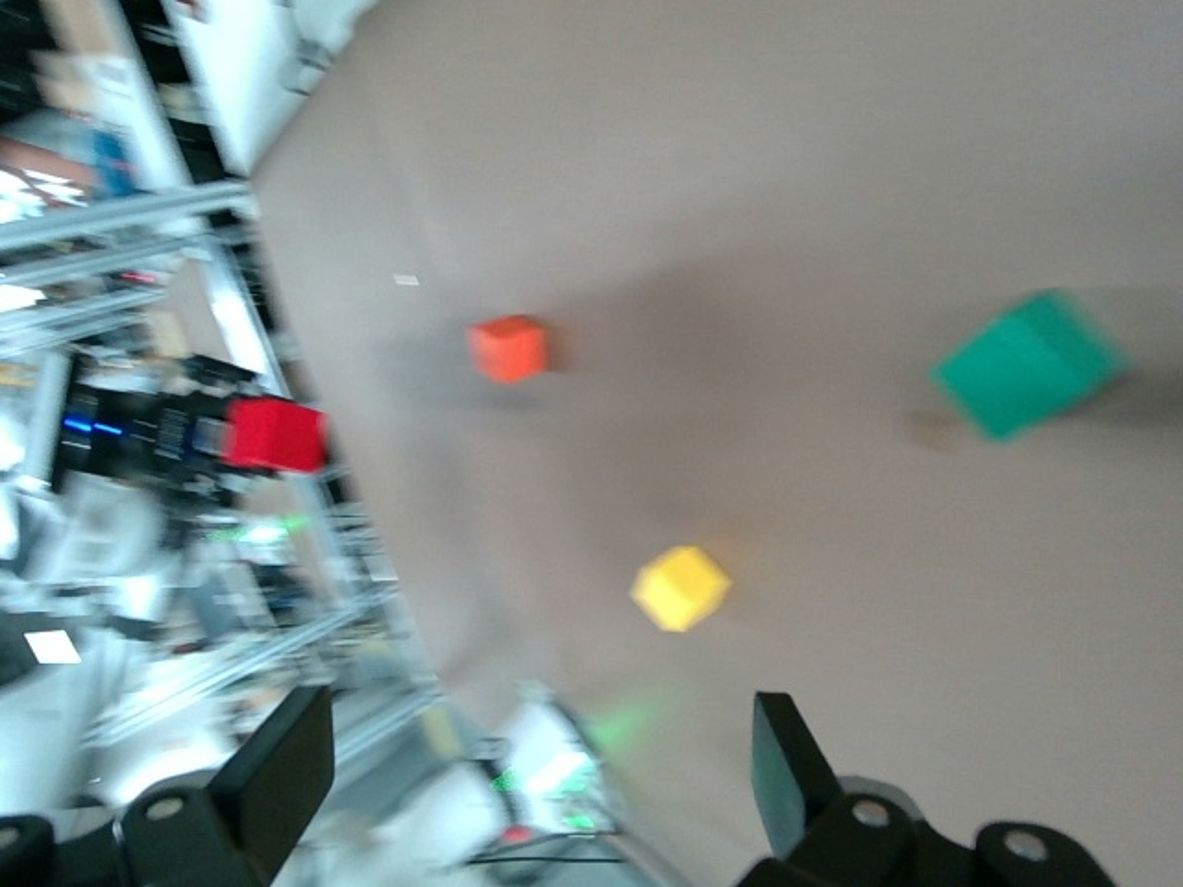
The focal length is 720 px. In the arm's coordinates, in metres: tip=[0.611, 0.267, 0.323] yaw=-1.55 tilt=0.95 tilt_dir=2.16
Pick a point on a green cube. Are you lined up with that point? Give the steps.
Green cube: pixel (1041, 359)
Where the gripper would land if lowered straight down: (1039, 357)
Error right in the picture ≈ 0.001 m
Error up in the picture ≈ -0.001 m
Picture right, in the arm's axes = (cos(yaw), sin(yaw)) = (cos(-1.55), sin(-1.55)) = (0.021, -1.000)
Picture up, in the arm's axes = (-sin(yaw), cos(yaw)) = (1.000, 0.021)
Move = error right · picture right + error up · picture up = 0.001 · (0.021, -1.000) + (-0.001) · (1.000, 0.021) = (-0.001, -0.001) m
Target = tip + move = (0.611, 0.267) + (-0.001, -0.001) = (0.610, 0.266) m
Distance to move = √((-0.001)² + (-0.001)²) = 0.001 m
Lined up (within 0.02 m)? 0.001 < 0.02, so yes
